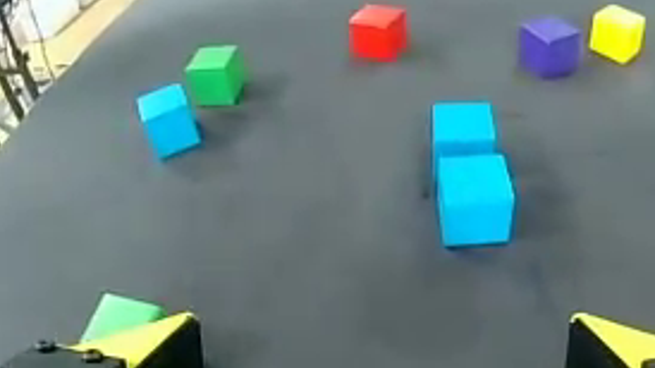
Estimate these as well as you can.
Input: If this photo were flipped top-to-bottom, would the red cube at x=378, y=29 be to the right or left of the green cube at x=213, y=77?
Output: Right
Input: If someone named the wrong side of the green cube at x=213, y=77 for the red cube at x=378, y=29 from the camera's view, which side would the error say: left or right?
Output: Left
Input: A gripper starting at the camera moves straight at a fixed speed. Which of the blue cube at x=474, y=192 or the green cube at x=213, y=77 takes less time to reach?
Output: The blue cube
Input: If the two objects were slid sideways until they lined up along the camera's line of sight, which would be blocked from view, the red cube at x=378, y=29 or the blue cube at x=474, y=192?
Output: The red cube
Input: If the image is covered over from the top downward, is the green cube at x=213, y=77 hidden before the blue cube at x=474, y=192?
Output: Yes
